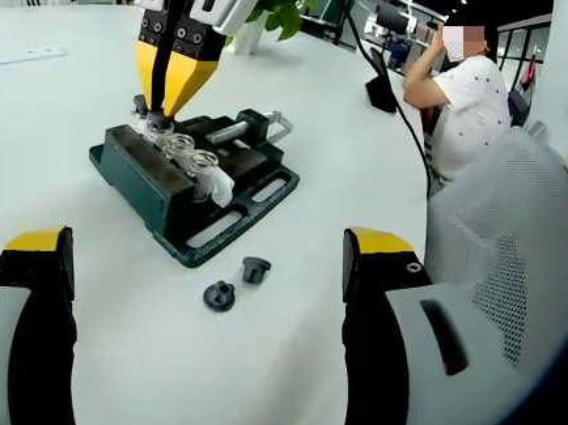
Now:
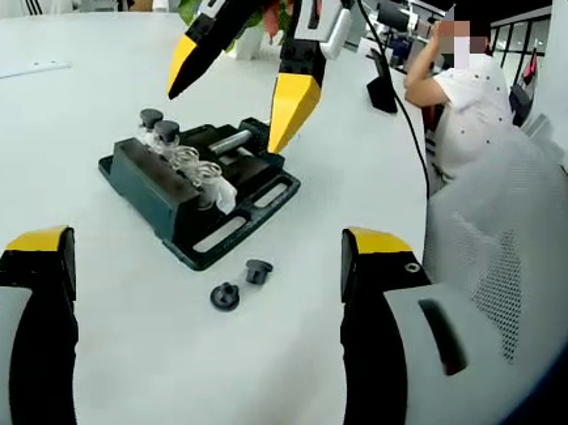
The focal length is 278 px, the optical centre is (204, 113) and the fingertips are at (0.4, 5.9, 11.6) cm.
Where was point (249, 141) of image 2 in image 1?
[247, 133]
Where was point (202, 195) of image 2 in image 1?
[196, 186]
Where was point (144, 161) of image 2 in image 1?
[136, 148]
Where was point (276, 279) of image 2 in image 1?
[274, 278]
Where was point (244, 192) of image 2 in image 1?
[241, 186]
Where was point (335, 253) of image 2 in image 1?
[336, 252]
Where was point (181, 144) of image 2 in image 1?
[176, 132]
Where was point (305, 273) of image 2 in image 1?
[304, 273]
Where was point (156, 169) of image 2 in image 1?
[148, 157]
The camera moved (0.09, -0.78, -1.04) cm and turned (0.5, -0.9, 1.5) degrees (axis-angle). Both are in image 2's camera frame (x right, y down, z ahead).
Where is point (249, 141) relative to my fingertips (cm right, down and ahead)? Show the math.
Match in image 1: (247, 133)
Lens distortion: small
With the camera's turn undone = (247, 133) rotated by (-0.5, 0.9, -1.5) degrees = (252, 134)
Disparity in y = 134 - 141 = -7 px, too small to triangulate
Depth: about 27.7 cm
Right of the camera = (x - centre x) * depth / focal length = (249 - 204) * 27.7 / 278 = 4.5 cm
Down from the camera = (y - centre y) * depth / focal length = (141 - 113) * 27.7 / 278 = 2.8 cm
Offset = (right, down, depth) - fingertips = (4.5, 2.8, 27.7) - (0.4, 5.9, 11.6) = (4.1, -3.1, 16.1) cm
Would the fingertips close on that exact spot? no
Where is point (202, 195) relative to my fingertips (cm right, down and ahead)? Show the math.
Match in image 1: (196, 186)
Lens distortion: small
With the camera's turn undone = (196, 186) rotated by (-0.5, 0.9, -1.5) degrees = (202, 189)
Disparity in y = 189 - 195 = -6 px, too small to triangulate
Depth: about 18.4 cm
Right of the camera: about -0.1 cm
Down from the camera: about 5.6 cm
Offset = (right, down, depth) - fingertips = (-0.1, 5.6, 18.4) - (0.4, 5.9, 11.6) = (-0.5, -0.3, 6.8) cm
Would the fingertips close on that exact spot? no
